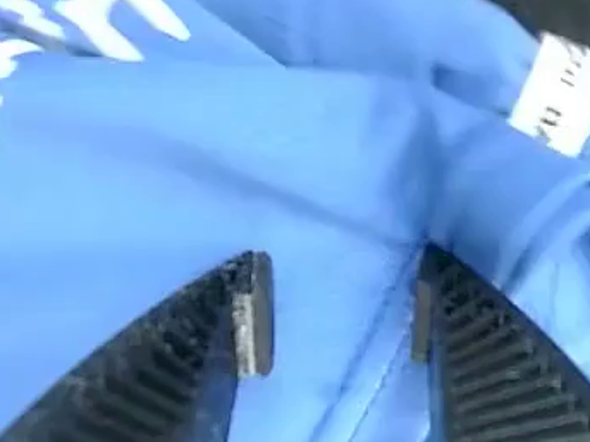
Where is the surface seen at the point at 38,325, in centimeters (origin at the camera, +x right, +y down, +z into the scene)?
(-4.7, 1.9, 14.7)

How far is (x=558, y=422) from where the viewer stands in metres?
0.092

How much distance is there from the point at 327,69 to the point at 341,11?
0.011m

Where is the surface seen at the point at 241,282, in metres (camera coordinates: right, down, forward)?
(-0.009, 0.010, 0.127)

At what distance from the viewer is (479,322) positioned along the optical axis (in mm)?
115

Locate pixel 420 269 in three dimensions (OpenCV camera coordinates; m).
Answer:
(0.021, 0.008, 0.133)

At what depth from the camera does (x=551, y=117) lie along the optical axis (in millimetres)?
131

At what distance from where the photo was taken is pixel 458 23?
13.0 cm

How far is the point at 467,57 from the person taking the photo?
0.430 ft

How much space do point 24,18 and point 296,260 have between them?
0.066 metres

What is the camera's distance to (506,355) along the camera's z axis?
0.350 feet

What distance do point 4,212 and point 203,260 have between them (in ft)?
0.125

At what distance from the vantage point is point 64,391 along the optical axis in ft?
0.322

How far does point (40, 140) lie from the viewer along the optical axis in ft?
0.469

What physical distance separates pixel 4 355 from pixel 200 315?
5.1 cm

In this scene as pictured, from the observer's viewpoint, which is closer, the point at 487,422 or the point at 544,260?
the point at 487,422

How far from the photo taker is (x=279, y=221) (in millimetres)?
143

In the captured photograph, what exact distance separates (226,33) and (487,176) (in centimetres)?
5.2

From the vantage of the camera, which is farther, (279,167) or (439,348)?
(279,167)

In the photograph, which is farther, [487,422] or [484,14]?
[484,14]

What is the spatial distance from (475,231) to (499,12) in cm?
3.8
